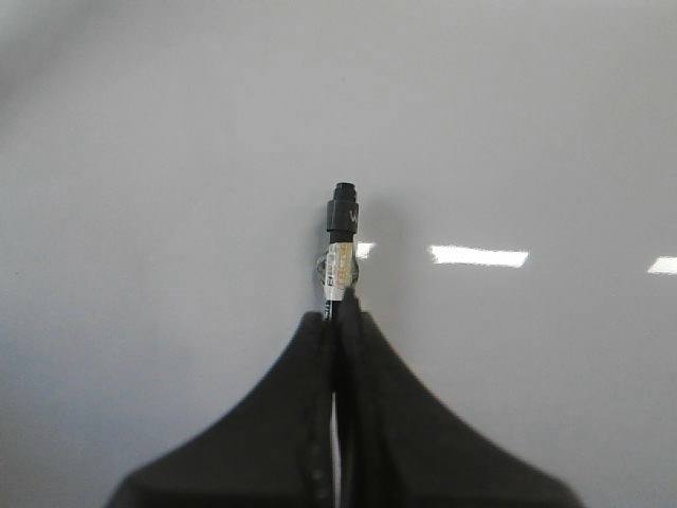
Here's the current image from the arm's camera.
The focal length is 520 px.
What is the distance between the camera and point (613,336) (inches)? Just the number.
14.4
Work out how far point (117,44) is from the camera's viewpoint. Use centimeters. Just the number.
37.7
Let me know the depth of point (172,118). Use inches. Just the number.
14.7
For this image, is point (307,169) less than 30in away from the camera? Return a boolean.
True
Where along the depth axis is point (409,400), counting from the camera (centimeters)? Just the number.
8.3
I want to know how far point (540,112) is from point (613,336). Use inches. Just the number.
6.6
